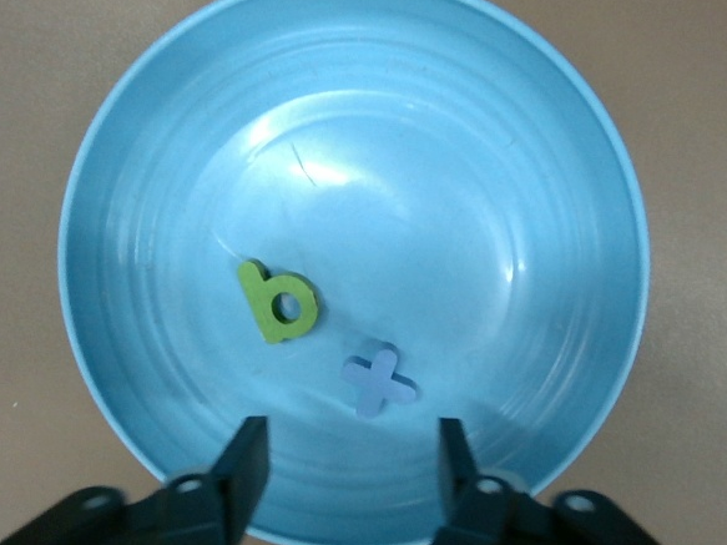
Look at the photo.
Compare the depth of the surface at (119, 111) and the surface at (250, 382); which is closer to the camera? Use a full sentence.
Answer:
Of the surface at (119, 111) and the surface at (250, 382), the shallower in depth is the surface at (119, 111).
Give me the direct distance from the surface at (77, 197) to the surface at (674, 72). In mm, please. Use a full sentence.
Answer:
In the real scene, the surface at (77, 197) and the surface at (674, 72) are separated by 214 mm, point to point.
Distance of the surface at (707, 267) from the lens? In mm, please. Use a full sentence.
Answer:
The camera's distance to the surface at (707, 267) comes out to 181 mm.
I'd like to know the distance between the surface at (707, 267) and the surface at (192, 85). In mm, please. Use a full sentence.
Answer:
From the surface at (707, 267) to the surface at (192, 85) it is 201 mm.
